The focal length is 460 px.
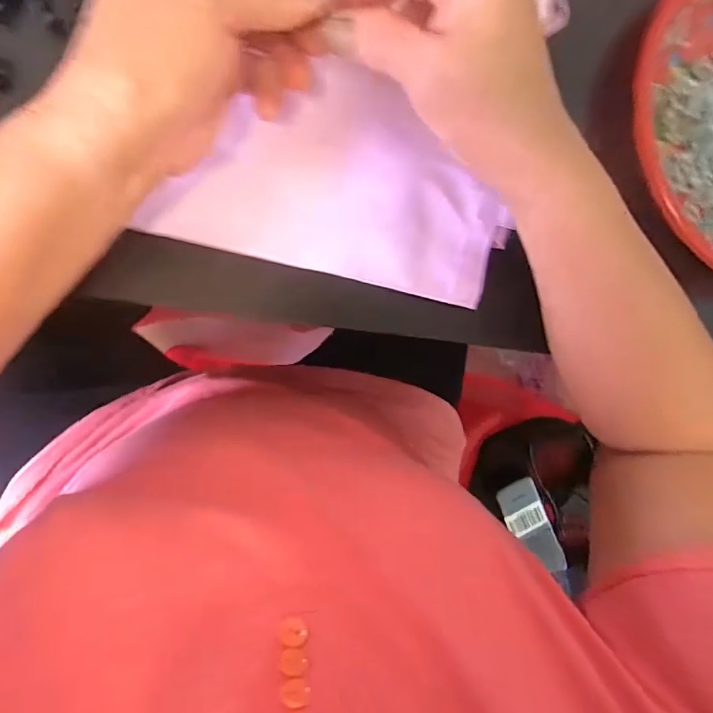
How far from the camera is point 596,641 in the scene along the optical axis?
8.07 inches

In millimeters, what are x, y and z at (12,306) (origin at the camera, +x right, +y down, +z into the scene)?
(-151, -22, 202)

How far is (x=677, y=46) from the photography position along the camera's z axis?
0.317 meters

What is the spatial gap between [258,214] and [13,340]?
0.479ft

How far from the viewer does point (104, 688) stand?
164 millimetres

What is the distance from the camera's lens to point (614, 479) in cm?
29.9

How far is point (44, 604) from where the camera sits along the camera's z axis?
18.4 centimetres

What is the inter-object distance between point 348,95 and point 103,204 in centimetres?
15.3

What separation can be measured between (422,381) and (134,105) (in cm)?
43.6

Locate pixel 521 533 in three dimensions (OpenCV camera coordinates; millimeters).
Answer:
(206, 221, 572)

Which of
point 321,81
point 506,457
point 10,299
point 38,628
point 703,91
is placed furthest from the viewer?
point 506,457

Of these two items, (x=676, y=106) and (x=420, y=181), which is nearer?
(x=420, y=181)

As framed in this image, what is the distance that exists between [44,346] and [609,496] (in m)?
0.515

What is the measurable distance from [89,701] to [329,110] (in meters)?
0.300

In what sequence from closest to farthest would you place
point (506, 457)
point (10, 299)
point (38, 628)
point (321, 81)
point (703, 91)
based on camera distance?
point (38, 628)
point (10, 299)
point (321, 81)
point (703, 91)
point (506, 457)

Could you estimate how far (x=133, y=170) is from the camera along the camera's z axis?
0.194 meters

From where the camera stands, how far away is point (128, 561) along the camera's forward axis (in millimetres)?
206

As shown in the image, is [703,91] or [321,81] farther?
[703,91]

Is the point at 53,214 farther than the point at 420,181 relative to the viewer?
No

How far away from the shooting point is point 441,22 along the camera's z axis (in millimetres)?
184

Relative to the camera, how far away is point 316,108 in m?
0.274

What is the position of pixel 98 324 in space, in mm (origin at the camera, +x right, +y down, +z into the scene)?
(-278, -35, 495)

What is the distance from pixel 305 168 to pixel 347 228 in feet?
0.143
